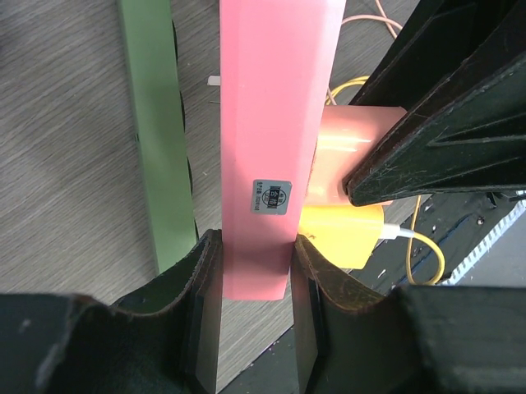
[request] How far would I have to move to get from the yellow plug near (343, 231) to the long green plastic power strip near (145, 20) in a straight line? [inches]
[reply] My estimate is 6.6 inches.
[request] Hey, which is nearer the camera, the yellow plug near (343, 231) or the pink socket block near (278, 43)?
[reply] Pretty sure it's the pink socket block.
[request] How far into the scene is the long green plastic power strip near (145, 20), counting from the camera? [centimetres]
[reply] It's 19.0 centimetres away.
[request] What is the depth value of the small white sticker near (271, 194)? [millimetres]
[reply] Estimated at 113 millimetres.
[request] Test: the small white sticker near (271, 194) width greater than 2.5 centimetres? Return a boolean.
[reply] False
